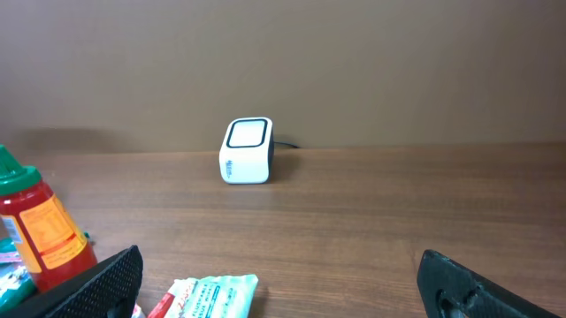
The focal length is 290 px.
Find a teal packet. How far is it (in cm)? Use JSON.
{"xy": [215, 296], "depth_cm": 27.1}
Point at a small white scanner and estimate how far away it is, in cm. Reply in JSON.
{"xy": [246, 150], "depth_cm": 50.8}
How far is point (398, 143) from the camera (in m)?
0.605
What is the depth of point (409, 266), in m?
0.318
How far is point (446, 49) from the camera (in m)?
0.510
